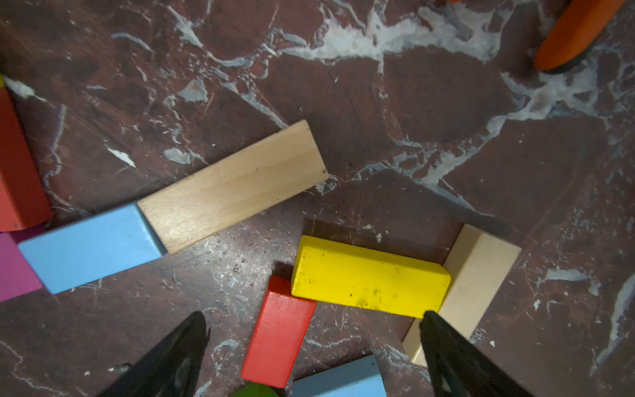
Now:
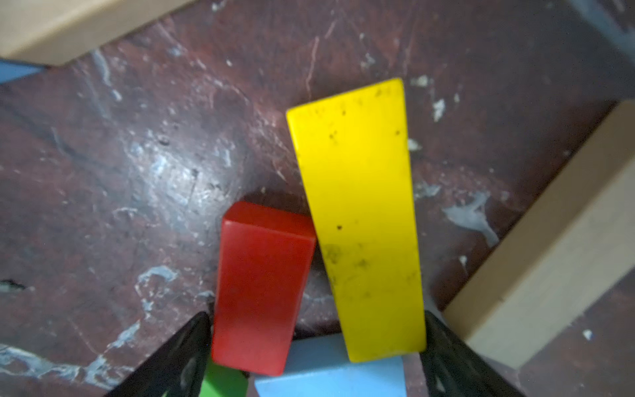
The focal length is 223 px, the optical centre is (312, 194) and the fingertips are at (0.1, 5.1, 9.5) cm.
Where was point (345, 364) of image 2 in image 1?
[352, 383]
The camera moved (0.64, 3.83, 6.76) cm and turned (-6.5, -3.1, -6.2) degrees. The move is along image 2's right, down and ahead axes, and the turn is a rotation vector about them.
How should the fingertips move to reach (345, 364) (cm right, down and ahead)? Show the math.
Same point in image 1: (352, 383)
Lens distortion: small, but non-square pixels can throw off triangulation
Estimated depth ≈ 8.7 cm
Right of the camera ≈ 1.3 cm
Down from the camera ≈ 6.2 cm
From the fingertips = (right, down, depth) - fingertips = (1.3, 6.2, 8.7) - (0.1, 5.1, 9.5) = (1.2, 1.1, -0.8) cm
Between the fingers? yes
